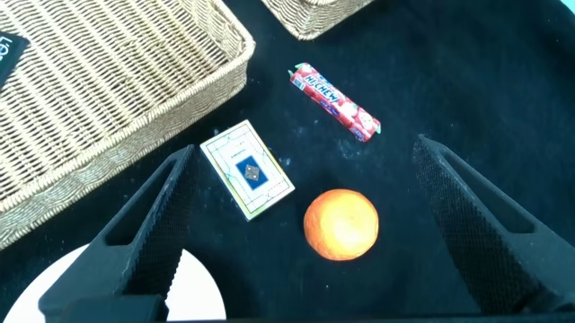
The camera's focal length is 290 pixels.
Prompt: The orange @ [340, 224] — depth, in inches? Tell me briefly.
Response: Its depth is about 10.3 inches.

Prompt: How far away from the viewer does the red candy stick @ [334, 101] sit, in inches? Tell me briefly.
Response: Somewhere near 14.0 inches.

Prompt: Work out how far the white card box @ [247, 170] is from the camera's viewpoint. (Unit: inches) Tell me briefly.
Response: Depth: 12.2 inches.

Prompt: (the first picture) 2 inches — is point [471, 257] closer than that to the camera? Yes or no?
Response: no

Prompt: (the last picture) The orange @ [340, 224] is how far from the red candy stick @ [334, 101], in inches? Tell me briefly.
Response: roughly 6.3 inches

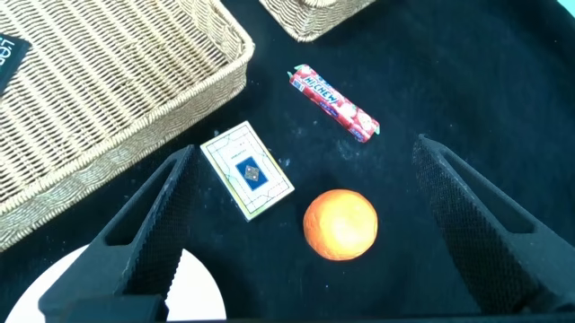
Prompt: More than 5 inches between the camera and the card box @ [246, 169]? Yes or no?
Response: yes

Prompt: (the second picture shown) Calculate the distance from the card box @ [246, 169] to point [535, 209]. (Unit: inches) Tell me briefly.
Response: Approximately 16.0 inches.

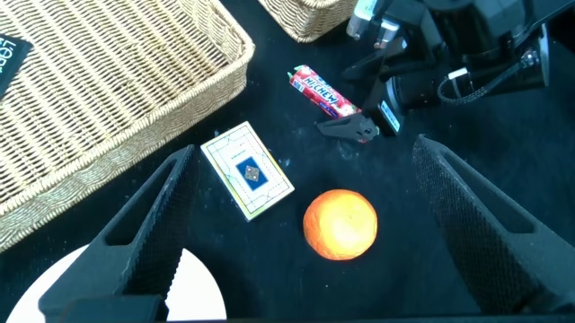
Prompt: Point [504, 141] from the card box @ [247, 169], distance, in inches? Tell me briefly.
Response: Best guess: 15.3 inches.

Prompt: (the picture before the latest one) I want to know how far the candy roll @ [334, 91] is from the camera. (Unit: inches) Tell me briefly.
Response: 14.3 inches from the camera.

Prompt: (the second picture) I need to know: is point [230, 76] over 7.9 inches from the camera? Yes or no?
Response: yes

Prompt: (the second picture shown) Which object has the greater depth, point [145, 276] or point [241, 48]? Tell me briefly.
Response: I think point [241, 48].

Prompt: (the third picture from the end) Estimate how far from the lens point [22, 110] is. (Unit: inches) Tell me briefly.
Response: The camera is 11.3 inches from point [22, 110].

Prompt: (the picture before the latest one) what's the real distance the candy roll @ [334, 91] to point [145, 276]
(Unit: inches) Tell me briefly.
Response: ~12.9 inches

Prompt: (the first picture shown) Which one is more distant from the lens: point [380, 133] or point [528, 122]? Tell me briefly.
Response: Point [528, 122] is farther.

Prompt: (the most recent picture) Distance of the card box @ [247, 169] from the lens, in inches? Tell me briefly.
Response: It's about 12.3 inches away.

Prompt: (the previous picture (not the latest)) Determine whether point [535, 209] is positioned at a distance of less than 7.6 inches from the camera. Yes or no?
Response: no

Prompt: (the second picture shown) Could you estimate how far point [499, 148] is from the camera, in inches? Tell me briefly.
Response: Approximately 16.6 inches.

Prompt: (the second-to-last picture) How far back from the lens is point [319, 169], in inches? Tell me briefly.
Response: The camera is 13.6 inches from point [319, 169].

